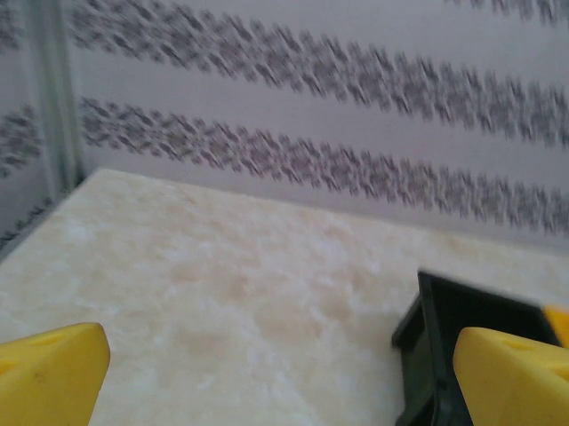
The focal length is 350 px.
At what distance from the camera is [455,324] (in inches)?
13.33

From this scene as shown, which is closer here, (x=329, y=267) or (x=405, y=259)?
(x=329, y=267)

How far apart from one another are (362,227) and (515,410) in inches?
18.26

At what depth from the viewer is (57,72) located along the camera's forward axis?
1.433 feet

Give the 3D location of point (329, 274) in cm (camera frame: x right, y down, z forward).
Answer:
(6.2, 7.2, 42.9)

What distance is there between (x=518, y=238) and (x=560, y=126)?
18.7 centimetres

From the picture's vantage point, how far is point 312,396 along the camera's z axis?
298mm

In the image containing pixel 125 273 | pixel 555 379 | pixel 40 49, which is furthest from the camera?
pixel 40 49

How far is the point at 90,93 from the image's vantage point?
0.466 m

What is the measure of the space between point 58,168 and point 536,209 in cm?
71.7

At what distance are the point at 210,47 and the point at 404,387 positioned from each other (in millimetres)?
432

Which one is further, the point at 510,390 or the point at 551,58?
the point at 551,58

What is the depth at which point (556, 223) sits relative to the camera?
1.799 ft

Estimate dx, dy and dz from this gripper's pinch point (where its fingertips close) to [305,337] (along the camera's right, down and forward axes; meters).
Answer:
(0.026, 0.087, 0.253)

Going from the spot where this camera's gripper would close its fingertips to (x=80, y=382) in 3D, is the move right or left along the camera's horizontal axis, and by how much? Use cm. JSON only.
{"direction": "left", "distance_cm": 4.8}

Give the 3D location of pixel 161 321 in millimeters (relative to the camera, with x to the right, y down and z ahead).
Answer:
(-111, 100, 330)

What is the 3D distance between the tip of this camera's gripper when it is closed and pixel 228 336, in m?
0.255

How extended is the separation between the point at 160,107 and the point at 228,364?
345 millimetres

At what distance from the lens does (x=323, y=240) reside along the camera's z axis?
48.6cm

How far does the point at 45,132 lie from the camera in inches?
18.08

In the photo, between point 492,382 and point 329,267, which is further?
point 329,267

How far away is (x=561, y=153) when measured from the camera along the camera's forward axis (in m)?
0.487

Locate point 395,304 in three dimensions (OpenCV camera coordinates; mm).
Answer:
(136, 104, 408)

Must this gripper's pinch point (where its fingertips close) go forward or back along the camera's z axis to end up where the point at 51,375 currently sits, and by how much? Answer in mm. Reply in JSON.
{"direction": "back", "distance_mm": 21}

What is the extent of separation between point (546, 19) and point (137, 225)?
0.542m

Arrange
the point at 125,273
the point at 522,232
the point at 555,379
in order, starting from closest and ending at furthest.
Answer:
1. the point at 555,379
2. the point at 125,273
3. the point at 522,232

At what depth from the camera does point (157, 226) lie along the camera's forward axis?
0.442 meters
